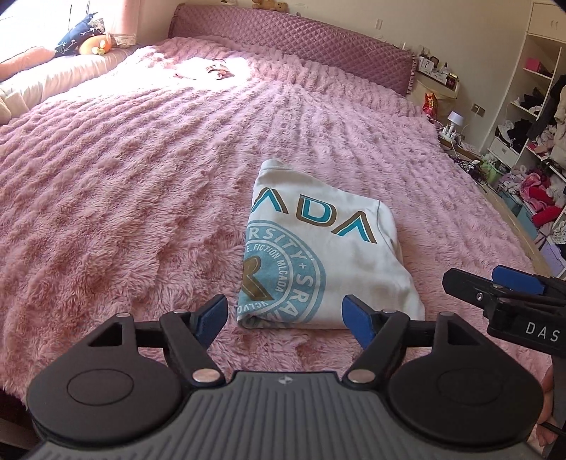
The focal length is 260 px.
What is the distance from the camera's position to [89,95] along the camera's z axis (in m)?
0.720

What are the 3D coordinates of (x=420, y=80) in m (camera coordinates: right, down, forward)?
(1.120, -1.274, 1.678)

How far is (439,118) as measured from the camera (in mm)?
1726

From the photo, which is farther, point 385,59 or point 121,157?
point 385,59

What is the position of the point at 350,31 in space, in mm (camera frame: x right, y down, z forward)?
(528, -1628, 1582)

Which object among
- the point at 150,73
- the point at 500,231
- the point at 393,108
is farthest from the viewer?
the point at 393,108

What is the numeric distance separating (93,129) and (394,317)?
744mm

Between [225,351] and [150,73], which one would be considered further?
[150,73]

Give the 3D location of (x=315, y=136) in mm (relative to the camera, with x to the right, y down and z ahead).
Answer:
(100, -311, 784)

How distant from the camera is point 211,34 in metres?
1.574

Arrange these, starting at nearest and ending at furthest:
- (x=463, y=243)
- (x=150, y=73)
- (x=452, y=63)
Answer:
1. (x=463, y=243)
2. (x=150, y=73)
3. (x=452, y=63)

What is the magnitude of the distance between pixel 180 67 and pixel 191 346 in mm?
1540

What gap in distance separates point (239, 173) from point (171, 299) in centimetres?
29.6

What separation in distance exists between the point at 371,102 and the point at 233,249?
1.546 meters

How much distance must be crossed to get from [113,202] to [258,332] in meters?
0.308

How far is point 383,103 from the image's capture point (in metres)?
1.459

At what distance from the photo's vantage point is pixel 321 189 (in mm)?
502

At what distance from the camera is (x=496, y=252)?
1.677ft

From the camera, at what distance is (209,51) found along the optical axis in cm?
139.8

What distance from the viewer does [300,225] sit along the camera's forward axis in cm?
39.2

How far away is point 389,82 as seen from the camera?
5.573 feet

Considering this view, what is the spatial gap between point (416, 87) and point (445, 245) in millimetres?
1905

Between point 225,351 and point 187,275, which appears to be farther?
point 187,275
